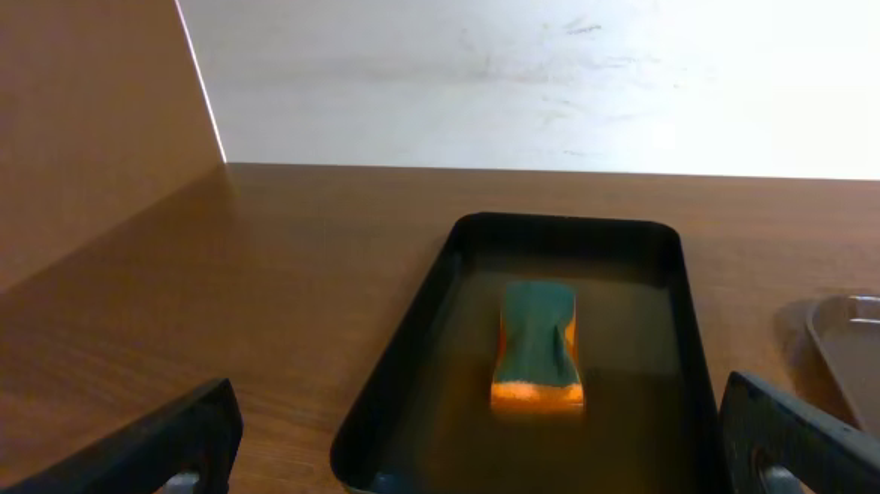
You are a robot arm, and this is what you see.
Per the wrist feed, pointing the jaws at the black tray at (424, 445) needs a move down.
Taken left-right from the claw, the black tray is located 0.034 m left.
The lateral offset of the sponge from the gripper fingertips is 0.033 m right.
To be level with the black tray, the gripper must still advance 0.130 m.
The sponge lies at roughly 0.297 m from the camera.
